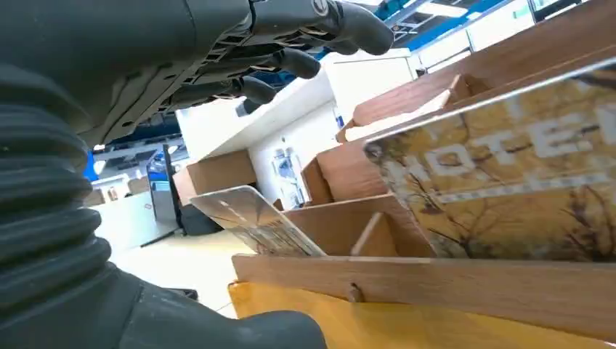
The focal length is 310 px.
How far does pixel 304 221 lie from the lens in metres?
0.168

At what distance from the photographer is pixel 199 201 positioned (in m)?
0.140

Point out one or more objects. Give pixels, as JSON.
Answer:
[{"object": "leaning card", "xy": [253, 218]}]
